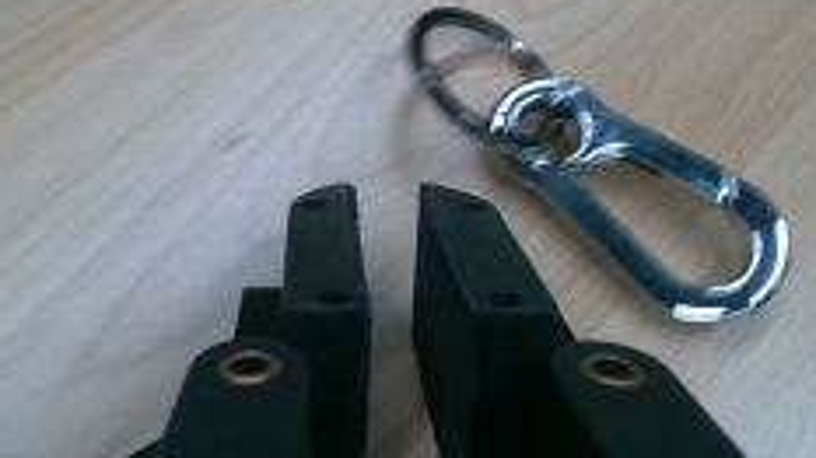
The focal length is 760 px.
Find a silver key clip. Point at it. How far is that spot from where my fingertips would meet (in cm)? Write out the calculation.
Where the fingertips would meet: at (380, 250), depth ≈ 11.2 cm
Silver key clip: at (607, 141), depth ≈ 11.5 cm
Forward = object depth - fingertip depth = 11.5 - 11.2 = 0.3 cm
Right of the fingertips ≈ 3.5 cm
Down from the fingertips ≈ -1.6 cm
Straight-line distance = sqrt(forward^2 + right^2 + down^2) = sqrt(0.3^2 + 3.5^2 + (-1.6)^2) = 3.9 cm
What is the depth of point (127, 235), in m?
0.117
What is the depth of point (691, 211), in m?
0.120
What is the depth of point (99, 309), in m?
0.111
